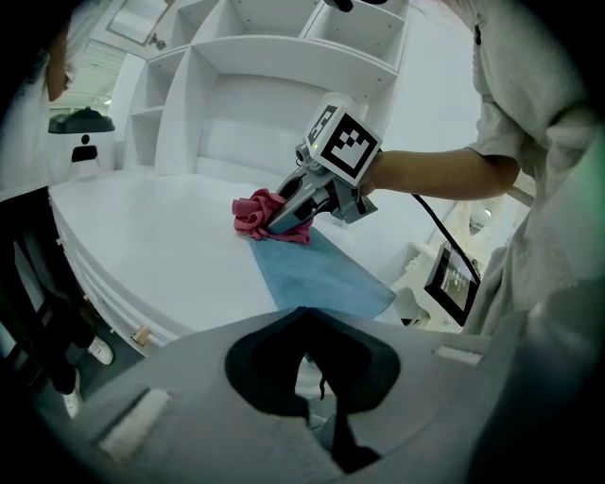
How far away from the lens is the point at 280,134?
528 millimetres

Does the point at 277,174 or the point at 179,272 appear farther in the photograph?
the point at 277,174

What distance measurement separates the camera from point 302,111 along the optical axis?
481mm

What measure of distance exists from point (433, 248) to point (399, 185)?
778 millimetres

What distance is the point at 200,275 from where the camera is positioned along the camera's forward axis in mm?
116

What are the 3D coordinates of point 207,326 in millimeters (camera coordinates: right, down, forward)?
(-67, 62, 81)

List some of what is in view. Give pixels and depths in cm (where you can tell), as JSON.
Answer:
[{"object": "small lit screen", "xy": [455, 283]}, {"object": "white table", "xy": [142, 247]}, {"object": "blue notebook", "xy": [321, 275], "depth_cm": 16.7}, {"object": "cloth", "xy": [257, 213], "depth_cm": 18.8}]

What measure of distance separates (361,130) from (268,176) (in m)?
0.528

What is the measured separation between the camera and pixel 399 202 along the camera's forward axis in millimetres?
600

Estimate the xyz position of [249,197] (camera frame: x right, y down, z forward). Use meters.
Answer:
(-0.167, -0.134, 0.424)

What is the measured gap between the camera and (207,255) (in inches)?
5.58

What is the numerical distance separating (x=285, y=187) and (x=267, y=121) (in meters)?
0.519

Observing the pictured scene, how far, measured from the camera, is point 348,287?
0.160 m

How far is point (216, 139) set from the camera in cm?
52.5

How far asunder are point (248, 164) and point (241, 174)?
0.175ft

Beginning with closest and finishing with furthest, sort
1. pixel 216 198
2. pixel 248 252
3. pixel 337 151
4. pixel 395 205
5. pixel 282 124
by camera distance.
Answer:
pixel 337 151, pixel 248 252, pixel 216 198, pixel 282 124, pixel 395 205

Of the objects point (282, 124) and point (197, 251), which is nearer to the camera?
point (197, 251)

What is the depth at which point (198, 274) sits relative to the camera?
0.380ft
